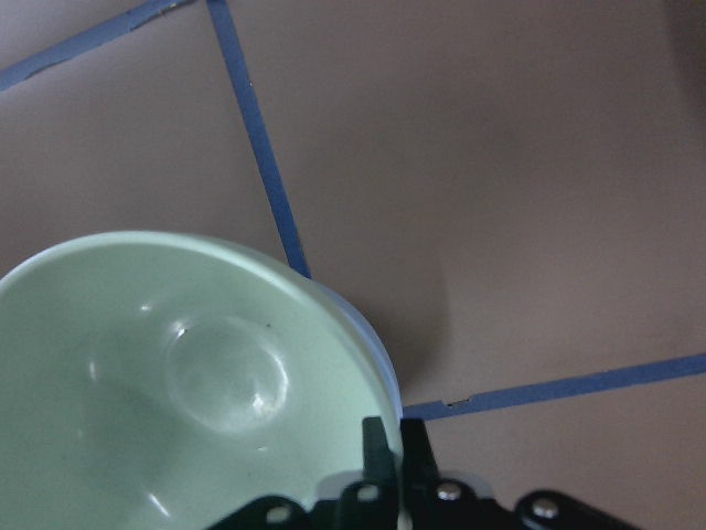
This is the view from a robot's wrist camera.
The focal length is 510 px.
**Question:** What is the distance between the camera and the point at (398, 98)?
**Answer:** About 24.0 centimeters.

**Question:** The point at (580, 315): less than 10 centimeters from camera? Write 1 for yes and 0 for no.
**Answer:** 0

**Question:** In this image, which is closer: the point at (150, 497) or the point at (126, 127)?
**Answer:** The point at (150, 497).

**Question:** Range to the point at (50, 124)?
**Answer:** About 28.2 centimeters.

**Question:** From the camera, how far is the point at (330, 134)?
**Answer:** About 25.0 centimeters.

